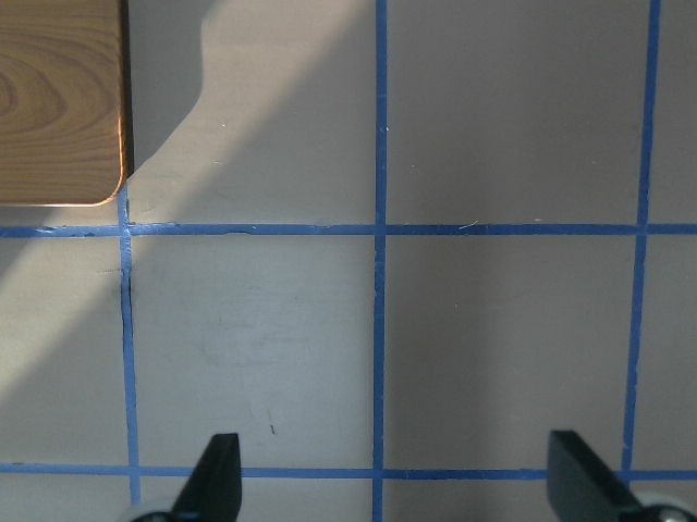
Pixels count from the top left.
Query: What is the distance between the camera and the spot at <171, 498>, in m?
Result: 0.500 meters
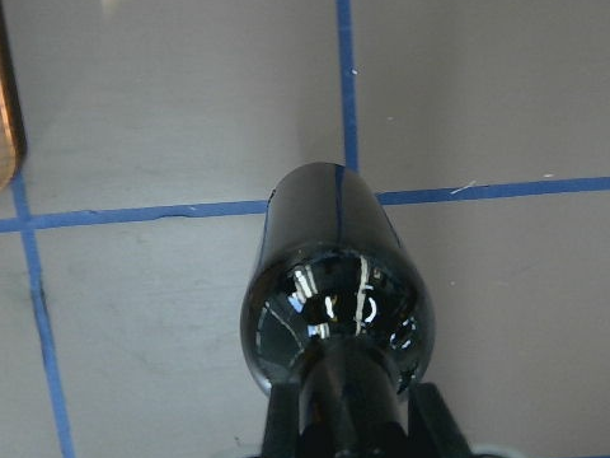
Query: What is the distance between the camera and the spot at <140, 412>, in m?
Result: 0.477 meters
